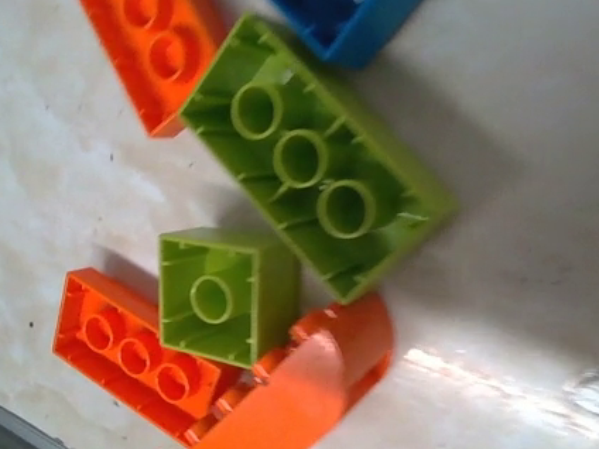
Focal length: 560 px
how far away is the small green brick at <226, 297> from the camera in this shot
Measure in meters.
0.149
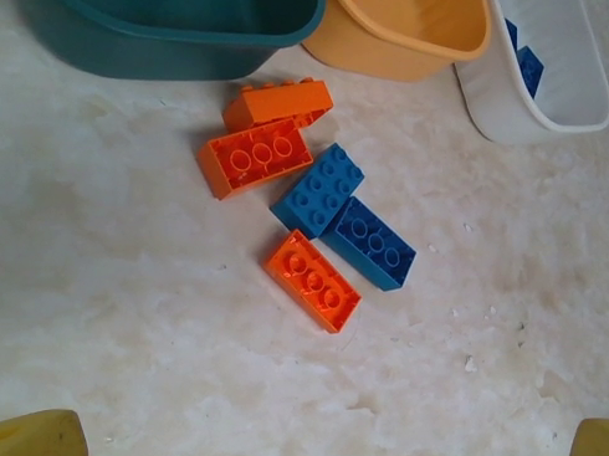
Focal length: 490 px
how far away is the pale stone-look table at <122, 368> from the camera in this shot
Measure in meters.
0.246
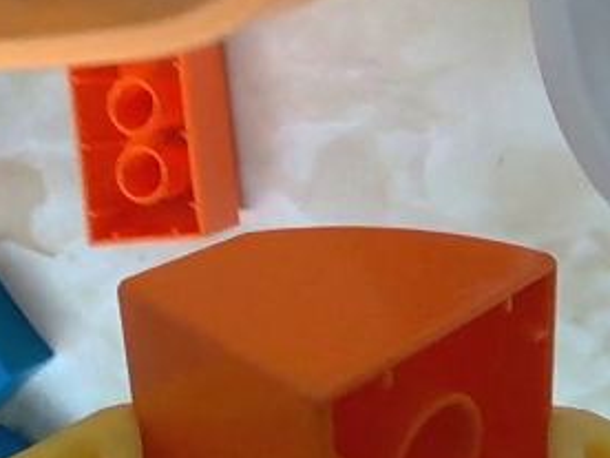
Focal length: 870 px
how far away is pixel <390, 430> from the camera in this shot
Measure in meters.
0.074
